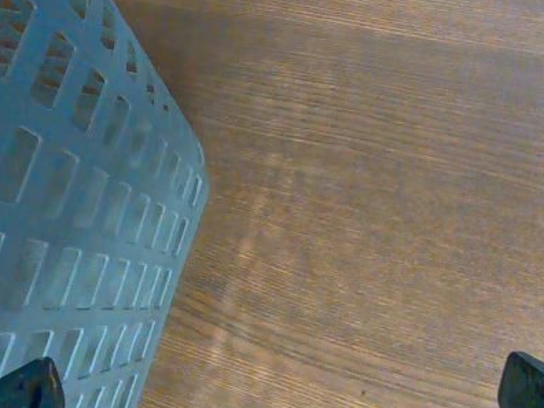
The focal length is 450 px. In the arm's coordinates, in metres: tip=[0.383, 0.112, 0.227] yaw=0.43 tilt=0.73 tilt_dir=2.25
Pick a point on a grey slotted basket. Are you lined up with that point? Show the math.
Grey slotted basket: pixel (25, 172)
Spot straight below the gripper: (356, 348)
Offset right in the image ≈ -0.100 m
Offset up in the image ≈ 0.065 m
Image right, in the arm's axes = (cos(yaw), sin(yaw)) = (cos(0.43), sin(0.43)) = (0.909, 0.417)
Image up, in the arm's axes = (-sin(yaw), cos(yaw)) = (-0.417, 0.909)
Move = offset right × image right + offset up × image up = -0.100 × (0.909, 0.417) + 0.065 × (-0.417, 0.909) = (-0.118, 0.017) m
New position = tip + move = (0.383, 0.112) + (-0.118, 0.017) = (0.265, 0.129) m
Length of the move = √((-0.118)² + 0.017²) = 0.119 m
Lined up (within 0.02 m)? 0.119 ≥ 0.02, so no
